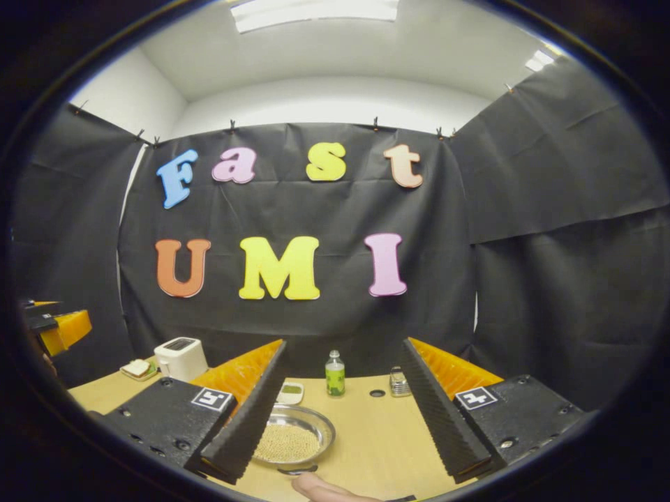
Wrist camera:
Q1. quick q: the surface at (368, 132) under 700 mm from the cam?
A1. No.

Q2. The surface at (344, 150) — depth? In millimeters, please. Tell me briefly.
A2. 1082 mm, roughly.

Q3. Which object lies further away from the lens, the surface at (448, 140) or the surface at (217, 245)? Tell me briefly.
A3. The surface at (448, 140).

Q4. Tell me the distance from the camera to the surface at (430, 245). In millimeters, please. Tell me briefly.
A4. About 968 mm from the camera.

Q5. Estimate the distance from the camera to the surface at (212, 260). In millimeters, please. Tell me briefly.
A5. Looks like 911 mm.

Q6. For this image, determine the depth of the surface at (174, 239). In millimeters, please. Tell me briefly.
A6. 874 mm, roughly.

Q7. Tell me how far it is between the surface at (212, 260) and the surface at (174, 239). In millimeters, please. Tell me briefly.
A7. Somewhere around 242 mm.

